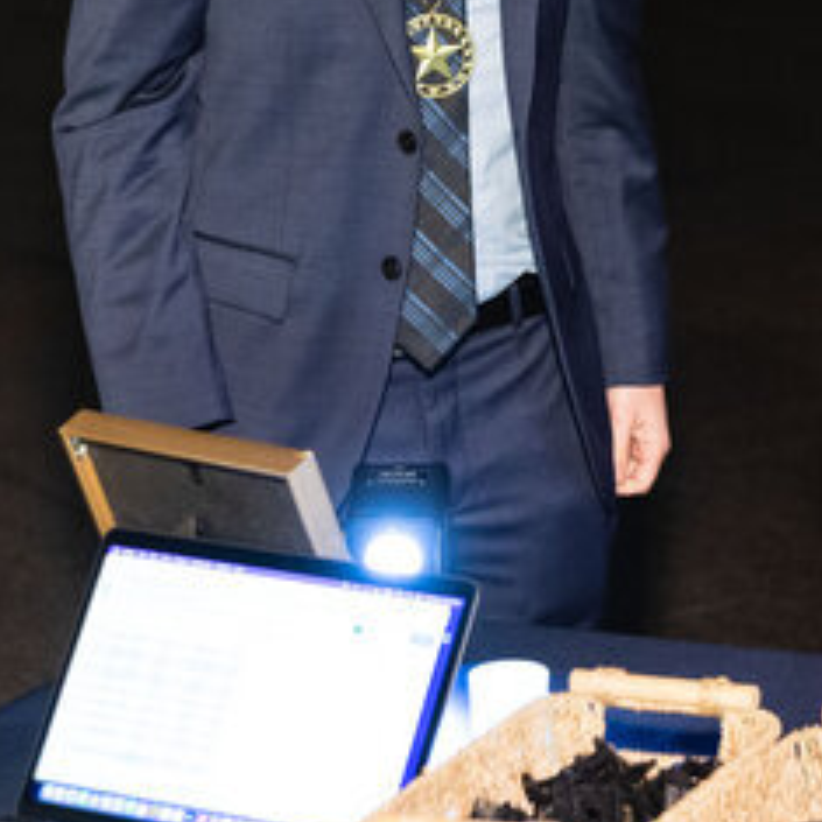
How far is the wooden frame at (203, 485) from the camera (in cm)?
255.7
